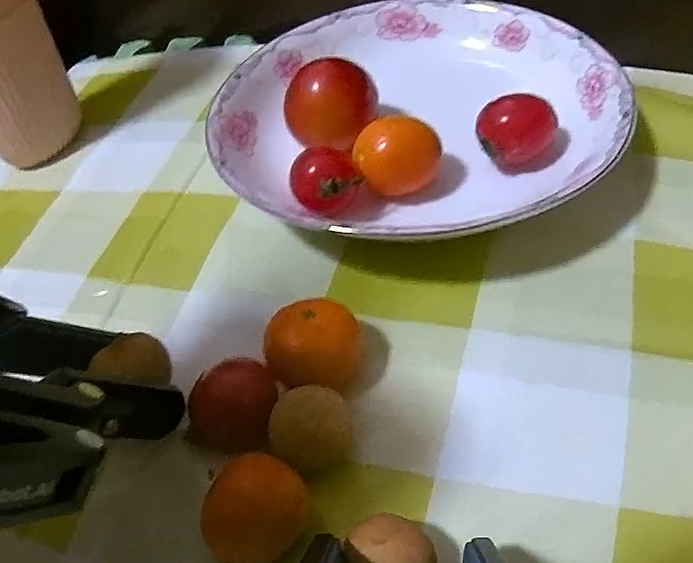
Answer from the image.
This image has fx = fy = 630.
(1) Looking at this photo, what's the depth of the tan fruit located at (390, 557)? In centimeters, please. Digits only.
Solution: 14.3
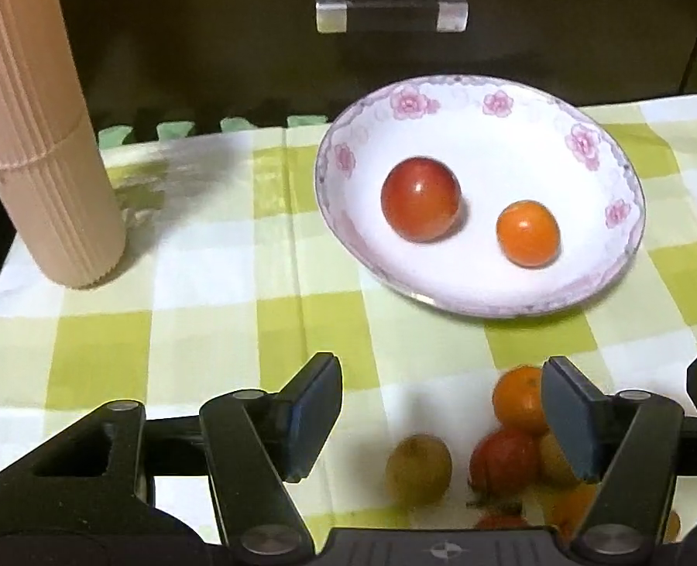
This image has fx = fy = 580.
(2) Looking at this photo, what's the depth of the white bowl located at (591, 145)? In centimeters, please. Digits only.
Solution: 33.2
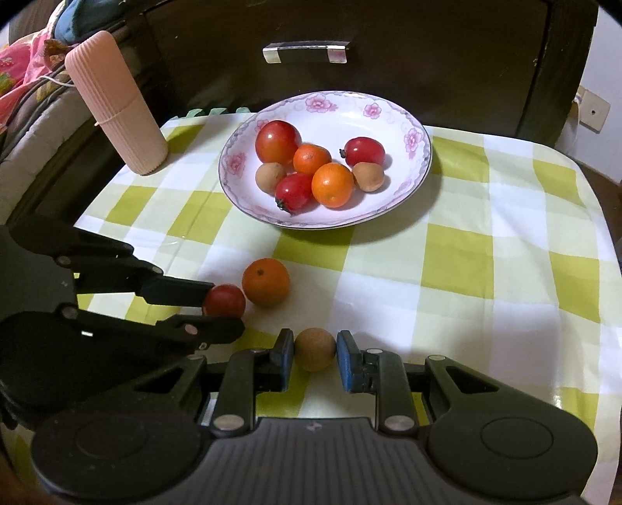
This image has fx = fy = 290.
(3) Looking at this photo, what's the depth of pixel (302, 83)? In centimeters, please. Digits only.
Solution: 28.5
